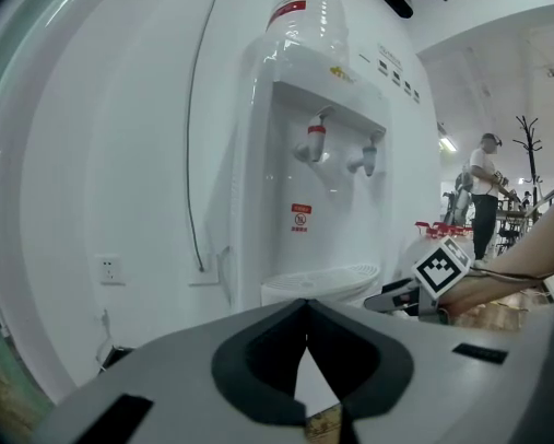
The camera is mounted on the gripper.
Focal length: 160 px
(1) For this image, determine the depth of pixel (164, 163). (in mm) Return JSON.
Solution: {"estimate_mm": 390}
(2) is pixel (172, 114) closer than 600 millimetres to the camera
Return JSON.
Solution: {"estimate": true}
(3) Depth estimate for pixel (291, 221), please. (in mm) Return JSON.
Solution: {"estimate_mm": 253}
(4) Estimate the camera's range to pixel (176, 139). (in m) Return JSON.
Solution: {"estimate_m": 0.392}
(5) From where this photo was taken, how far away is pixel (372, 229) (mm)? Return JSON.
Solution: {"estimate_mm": 304}
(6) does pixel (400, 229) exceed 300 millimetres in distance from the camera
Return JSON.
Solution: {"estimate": true}
